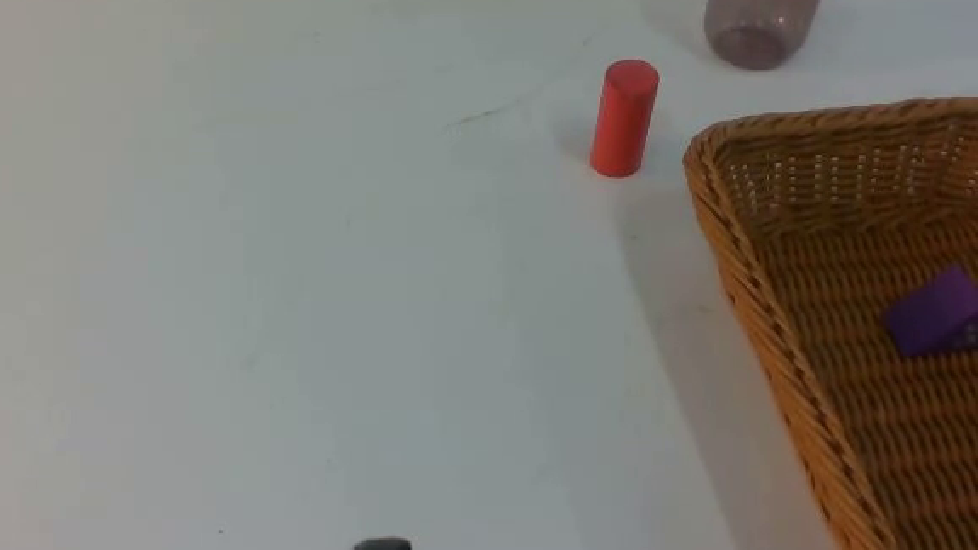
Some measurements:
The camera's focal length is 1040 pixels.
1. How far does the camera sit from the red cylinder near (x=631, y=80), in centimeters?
57.1 cm
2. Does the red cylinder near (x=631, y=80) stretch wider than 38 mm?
Nope
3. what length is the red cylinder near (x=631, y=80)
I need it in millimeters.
65 mm
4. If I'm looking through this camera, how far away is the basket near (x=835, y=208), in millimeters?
565 mm
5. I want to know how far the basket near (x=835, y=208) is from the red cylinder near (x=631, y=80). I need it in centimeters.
12.9 cm
